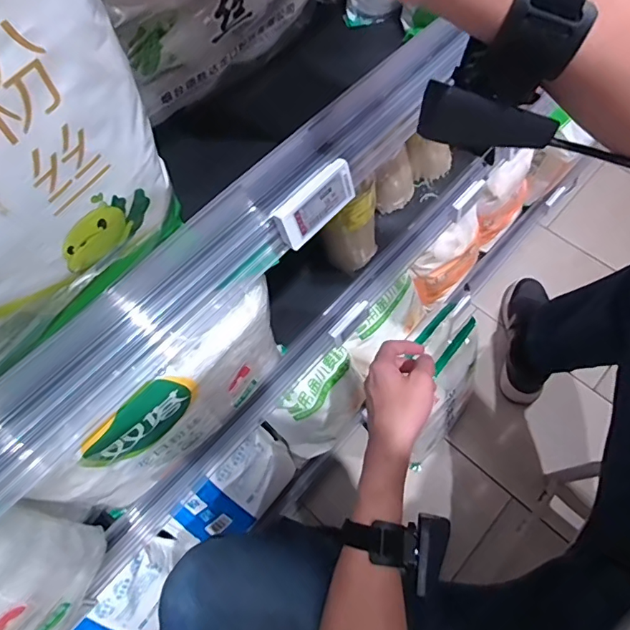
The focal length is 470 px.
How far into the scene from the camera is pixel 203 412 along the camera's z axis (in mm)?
420

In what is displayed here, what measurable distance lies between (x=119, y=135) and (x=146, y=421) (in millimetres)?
230

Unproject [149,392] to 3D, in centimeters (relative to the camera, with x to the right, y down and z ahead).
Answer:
(-12.1, 5.7, 34.5)

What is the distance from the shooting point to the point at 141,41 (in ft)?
0.97

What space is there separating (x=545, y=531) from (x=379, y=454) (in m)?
0.63

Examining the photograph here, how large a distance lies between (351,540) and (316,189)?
30.9 cm

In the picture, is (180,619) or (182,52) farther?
(180,619)

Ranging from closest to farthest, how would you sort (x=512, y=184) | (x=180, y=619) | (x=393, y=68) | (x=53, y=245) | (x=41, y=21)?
(x=41, y=21) → (x=53, y=245) → (x=393, y=68) → (x=180, y=619) → (x=512, y=184)

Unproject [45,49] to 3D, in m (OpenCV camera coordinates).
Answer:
(-0.087, -0.086, 0.153)

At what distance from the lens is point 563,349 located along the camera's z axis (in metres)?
0.84

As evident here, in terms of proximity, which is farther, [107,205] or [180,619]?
[180,619]

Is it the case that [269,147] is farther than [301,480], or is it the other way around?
[301,480]

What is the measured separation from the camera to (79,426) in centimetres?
33.6

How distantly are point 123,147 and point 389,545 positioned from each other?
1.261ft

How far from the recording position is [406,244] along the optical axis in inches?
27.00

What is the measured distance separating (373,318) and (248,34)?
48.3 centimetres

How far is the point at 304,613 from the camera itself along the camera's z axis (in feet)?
1.43

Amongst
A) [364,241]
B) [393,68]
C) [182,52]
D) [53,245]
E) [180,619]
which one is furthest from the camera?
[364,241]

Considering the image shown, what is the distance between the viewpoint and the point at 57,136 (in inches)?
6.82

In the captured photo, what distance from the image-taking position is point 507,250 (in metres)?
1.17

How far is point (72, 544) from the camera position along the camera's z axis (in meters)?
0.41

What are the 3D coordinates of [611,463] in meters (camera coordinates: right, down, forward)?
(0.384, 0.192, 0.610)

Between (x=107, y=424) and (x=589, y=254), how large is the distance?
3.785 ft
